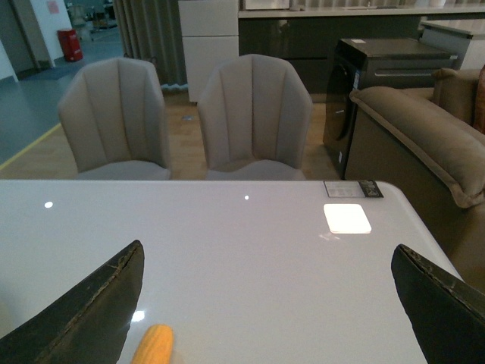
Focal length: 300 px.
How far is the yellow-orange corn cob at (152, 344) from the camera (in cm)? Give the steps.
Actual size ~ 4.4 cm
Edge pixels: (139, 344), (173, 344)
Size in pixels = 173 - 139 = 34 px
Distance from the camera = focal length * actual size / size in pixels = 300 * 4.4 / 34 = 38.8 cm
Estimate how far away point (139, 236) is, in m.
0.65
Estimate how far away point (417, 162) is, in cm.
112.6
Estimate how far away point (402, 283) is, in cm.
9.4
